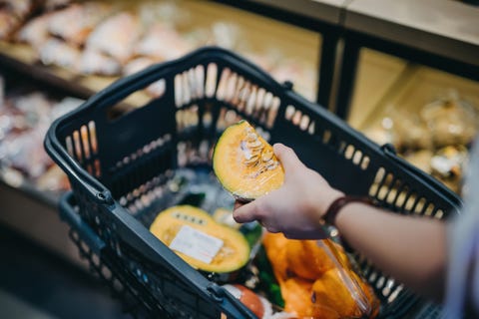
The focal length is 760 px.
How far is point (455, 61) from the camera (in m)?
1.123
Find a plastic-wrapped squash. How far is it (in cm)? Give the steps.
Pixel: (201, 239)
Edges: (156, 217), (246, 261)
Size in the image = √((246 - 156)² + (261 - 217)²) = 100 px
Real size ≈ 14.5 cm
Distance from the camera = focal length · real size / size in the image = 760 · 14.5 / 100 = 110.2 cm
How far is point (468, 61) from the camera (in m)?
1.102
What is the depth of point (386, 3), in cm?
118.3
